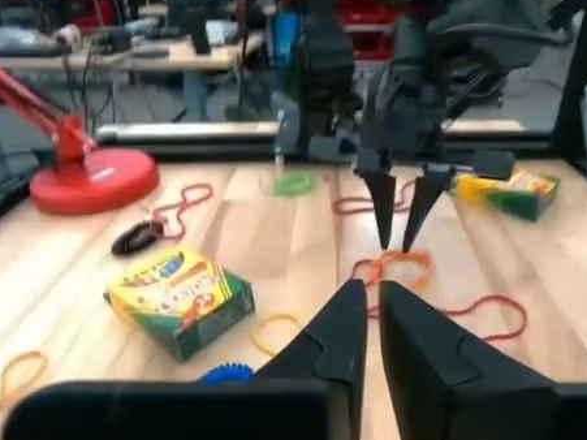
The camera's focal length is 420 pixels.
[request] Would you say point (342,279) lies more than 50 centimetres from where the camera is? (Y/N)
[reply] N
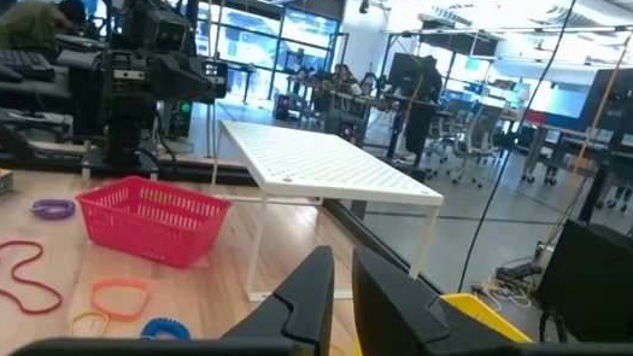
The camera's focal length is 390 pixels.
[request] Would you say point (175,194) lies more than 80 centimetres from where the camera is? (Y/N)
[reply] N
